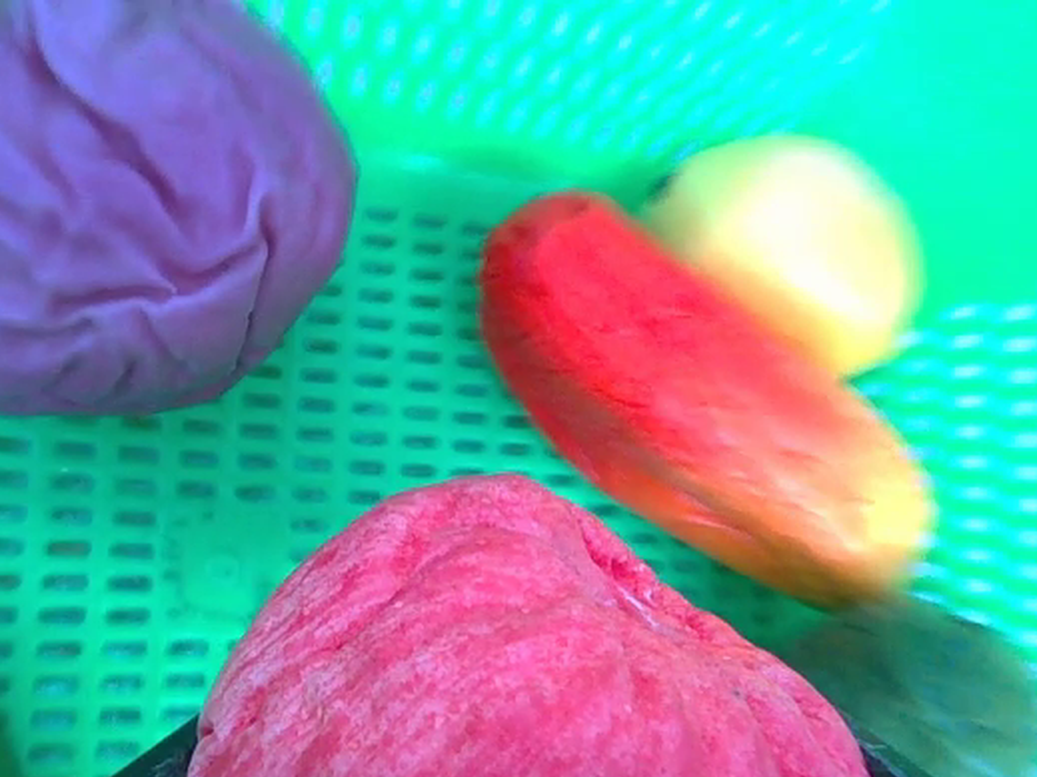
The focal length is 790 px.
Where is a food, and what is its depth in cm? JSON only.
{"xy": [482, 744], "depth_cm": 6.4}
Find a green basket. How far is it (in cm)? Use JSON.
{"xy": [78, 568], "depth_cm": 15.4}
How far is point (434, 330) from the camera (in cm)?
18.5
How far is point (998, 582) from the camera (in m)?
0.174
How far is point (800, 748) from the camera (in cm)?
7.6
